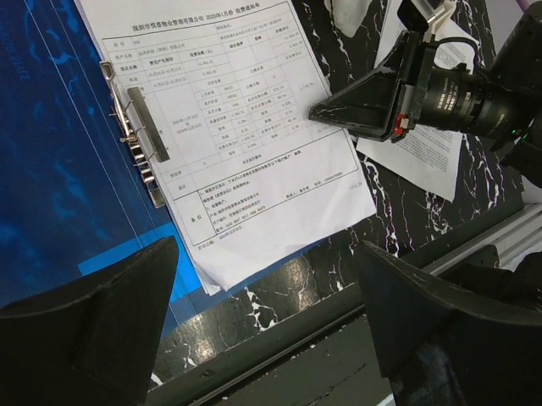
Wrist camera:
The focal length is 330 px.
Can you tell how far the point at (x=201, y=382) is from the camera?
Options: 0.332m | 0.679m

0.332m

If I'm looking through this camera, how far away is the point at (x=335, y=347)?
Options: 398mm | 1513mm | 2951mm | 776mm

398mm

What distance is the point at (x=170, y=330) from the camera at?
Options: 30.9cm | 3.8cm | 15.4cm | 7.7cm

30.9cm

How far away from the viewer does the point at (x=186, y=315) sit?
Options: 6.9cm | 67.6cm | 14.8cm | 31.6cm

31.6cm

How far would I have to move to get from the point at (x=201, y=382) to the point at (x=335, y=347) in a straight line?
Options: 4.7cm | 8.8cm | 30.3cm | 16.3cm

16.3cm

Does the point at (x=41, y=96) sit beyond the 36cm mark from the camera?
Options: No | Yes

No

